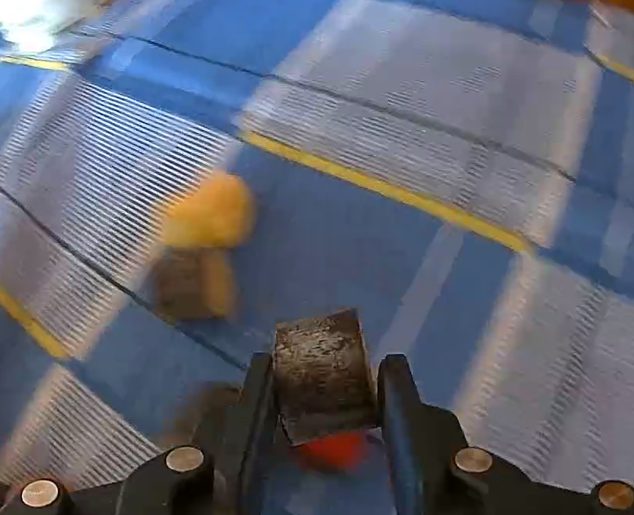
When the surface at (60,343) and the red fruit at (331,450) are compared by distance to the camera, the closer is the red fruit at (331,450).
The surface at (175,464) is at a depth of 7.6 centimeters.
The distance between the camera and the surface at (369,235) comes out to 22.7 centimeters.
Seen from the camera, the surface at (371,244) lies at a depth of 22.5 centimeters.
The 3D distance between the red fruit at (331,450) and the surface at (369,235) comes to 10.3 centimeters.
The direct distance between the surface at (60,343) and the surface at (175,464) works out to 18.0 centimeters.
When the surface at (446,253) and the surface at (405,498) are compared by camera distance, the farther is the surface at (446,253).
Relative to the camera, the surface at (403,244) sits at a depth of 22.1 centimeters.
